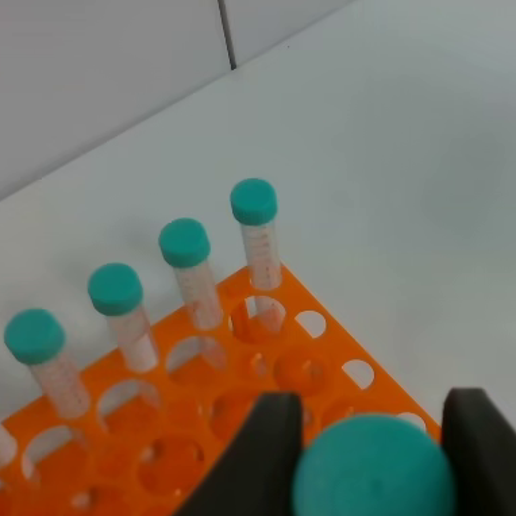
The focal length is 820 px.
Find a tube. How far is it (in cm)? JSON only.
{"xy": [374, 495], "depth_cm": 9.7}
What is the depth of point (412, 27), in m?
0.645
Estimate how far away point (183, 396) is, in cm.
39.1
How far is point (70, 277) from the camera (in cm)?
49.4
